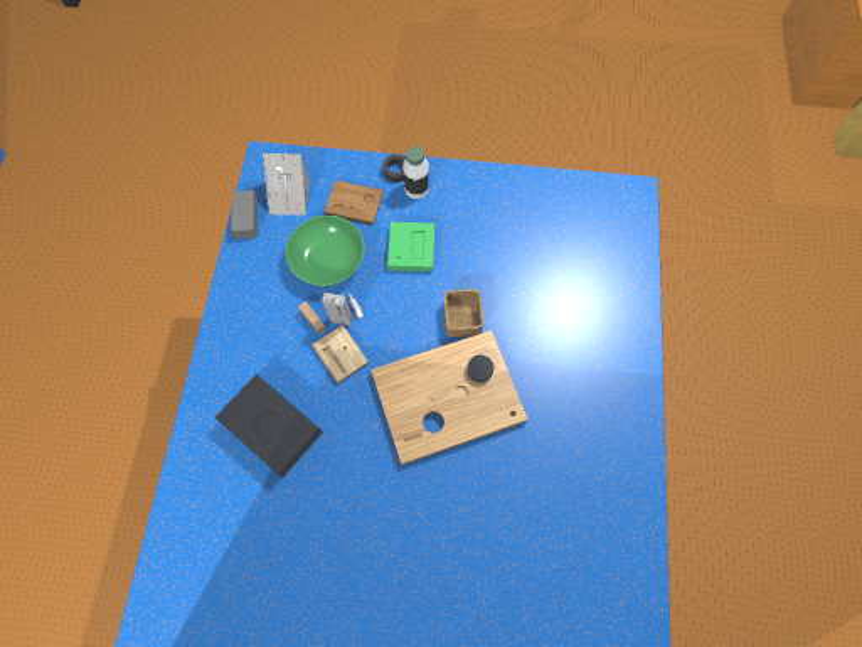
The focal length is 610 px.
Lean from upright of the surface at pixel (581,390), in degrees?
approx. 90°
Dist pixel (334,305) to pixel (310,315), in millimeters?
approx. 80mm
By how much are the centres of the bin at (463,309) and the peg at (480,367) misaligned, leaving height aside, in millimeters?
approx. 104mm
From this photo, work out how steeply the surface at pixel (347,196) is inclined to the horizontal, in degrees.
approx. 1°
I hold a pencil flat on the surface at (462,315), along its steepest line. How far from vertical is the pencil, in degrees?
approx. 90°
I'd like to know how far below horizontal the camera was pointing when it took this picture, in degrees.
approx. 69°
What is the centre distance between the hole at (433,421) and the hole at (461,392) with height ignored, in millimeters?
approx. 66mm
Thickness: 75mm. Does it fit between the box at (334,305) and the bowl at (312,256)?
no
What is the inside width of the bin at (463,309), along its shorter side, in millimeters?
approx. 55mm
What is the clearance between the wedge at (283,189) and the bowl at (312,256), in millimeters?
approx. 46mm
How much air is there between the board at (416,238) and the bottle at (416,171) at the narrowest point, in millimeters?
approx. 61mm
